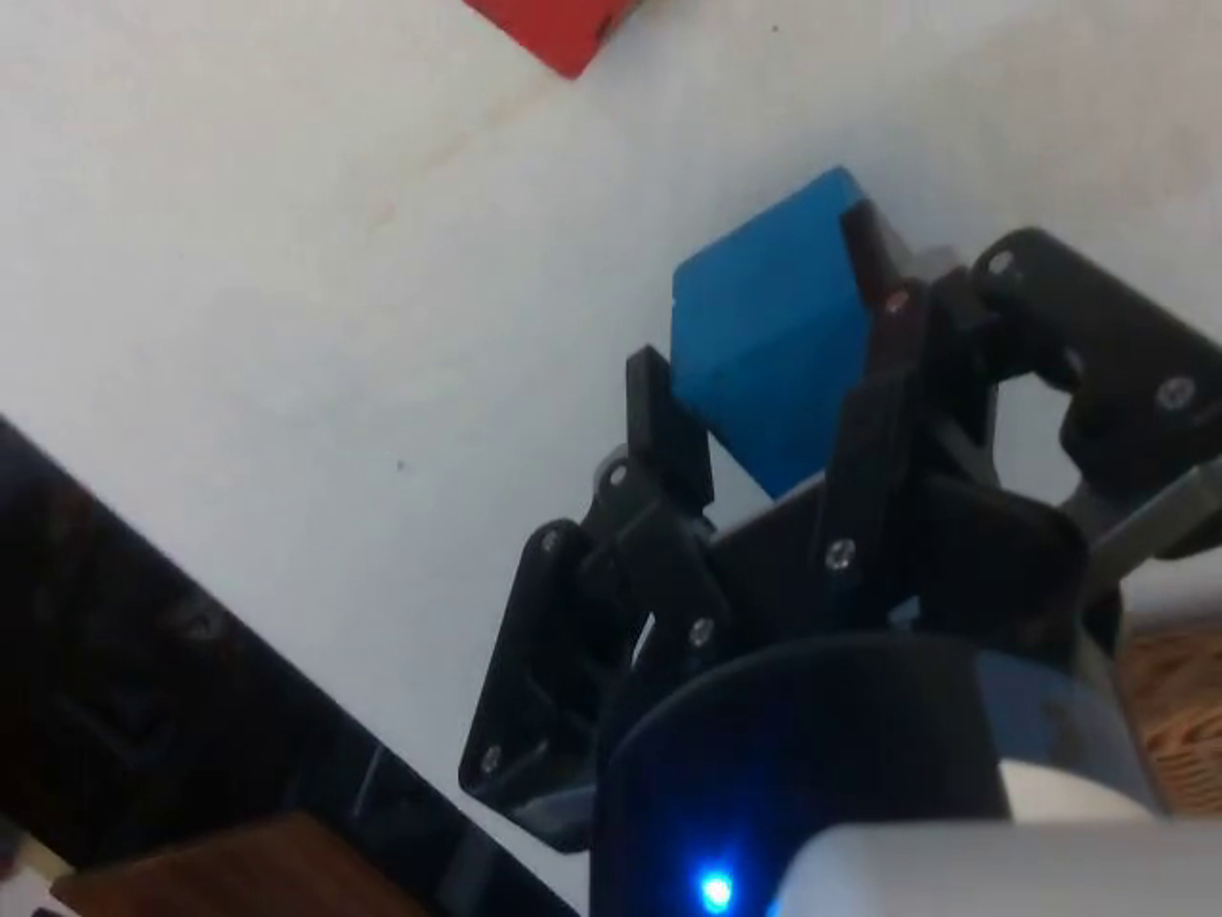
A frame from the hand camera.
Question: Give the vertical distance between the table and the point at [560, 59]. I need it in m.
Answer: 0.051m.

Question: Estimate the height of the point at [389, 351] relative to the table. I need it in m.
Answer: 0.000m.

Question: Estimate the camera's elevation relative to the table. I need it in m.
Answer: 0.315m.

